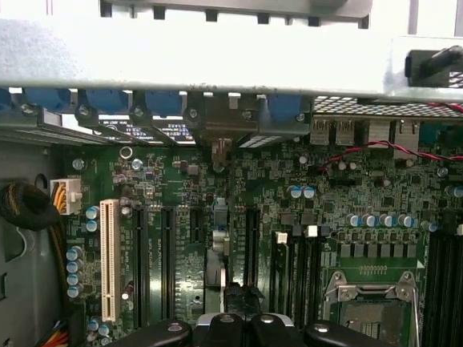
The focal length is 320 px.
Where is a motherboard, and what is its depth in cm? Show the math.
Pixel: (328, 236)
Endpoints: (67, 240), (438, 246)
Size in the image = √((438 - 67)² + (246 - 240)²) = 371 px
Physical size ≈ 27.9 cm
Distance from the camera = focal length × physical size / size in the image = 320 × 27.9 / 371 = 24.1 cm
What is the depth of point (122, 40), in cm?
7.6
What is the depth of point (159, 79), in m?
0.08
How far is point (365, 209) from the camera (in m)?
0.24
